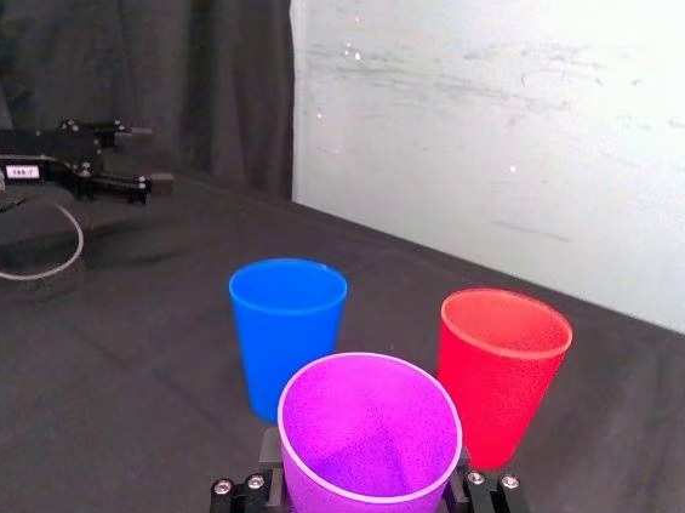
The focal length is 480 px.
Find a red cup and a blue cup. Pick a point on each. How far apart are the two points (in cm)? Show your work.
Red cup: at (511, 332), depth ≈ 26.9 cm
Blue cup: at (286, 300), depth ≈ 29.6 cm
Offset across the image ≈ 13.0 cm
Depth offset = 29.6 - 26.9 = 2.7 cm
Total distance = √(offset across the image² + depth offset²) = √(13.0² + 2.7²) = 13.3 cm
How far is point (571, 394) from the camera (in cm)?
32.2
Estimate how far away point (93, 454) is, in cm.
25.0
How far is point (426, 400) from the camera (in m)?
0.17
